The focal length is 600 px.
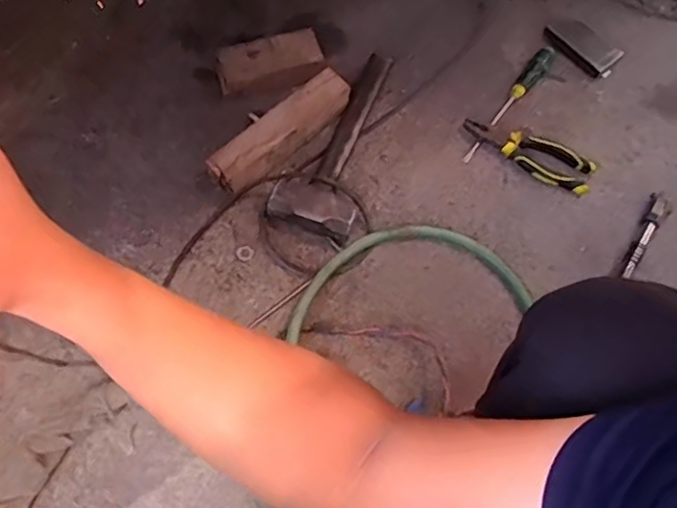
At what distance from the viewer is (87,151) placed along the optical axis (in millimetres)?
843

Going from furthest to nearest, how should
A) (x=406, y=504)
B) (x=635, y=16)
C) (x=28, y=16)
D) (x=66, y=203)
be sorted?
(x=635, y=16)
(x=28, y=16)
(x=66, y=203)
(x=406, y=504)

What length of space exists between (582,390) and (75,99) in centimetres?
82.1

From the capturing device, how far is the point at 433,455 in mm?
344

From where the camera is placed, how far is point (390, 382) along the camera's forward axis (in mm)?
744

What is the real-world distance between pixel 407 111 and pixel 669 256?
1.371 ft

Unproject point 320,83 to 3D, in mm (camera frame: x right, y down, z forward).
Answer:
(-26, -244, 849)

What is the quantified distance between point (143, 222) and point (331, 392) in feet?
1.70

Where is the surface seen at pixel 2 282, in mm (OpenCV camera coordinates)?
(-160, 13, 280)

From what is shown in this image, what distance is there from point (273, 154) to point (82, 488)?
1.546ft

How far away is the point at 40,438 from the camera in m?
0.66

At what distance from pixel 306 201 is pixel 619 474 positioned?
56.0 centimetres

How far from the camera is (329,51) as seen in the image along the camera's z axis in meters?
0.92

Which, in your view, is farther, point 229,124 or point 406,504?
point 229,124

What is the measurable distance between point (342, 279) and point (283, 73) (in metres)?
0.32

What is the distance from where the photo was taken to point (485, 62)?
0.93 m

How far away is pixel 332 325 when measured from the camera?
0.76 metres

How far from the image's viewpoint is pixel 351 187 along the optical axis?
84.2cm

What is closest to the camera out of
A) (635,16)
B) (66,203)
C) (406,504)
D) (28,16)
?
(406,504)

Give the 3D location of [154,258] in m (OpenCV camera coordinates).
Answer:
(-0.244, 0.005, 0.788)

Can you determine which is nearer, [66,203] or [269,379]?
[269,379]

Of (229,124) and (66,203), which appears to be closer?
(66,203)

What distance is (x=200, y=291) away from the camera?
2.545ft
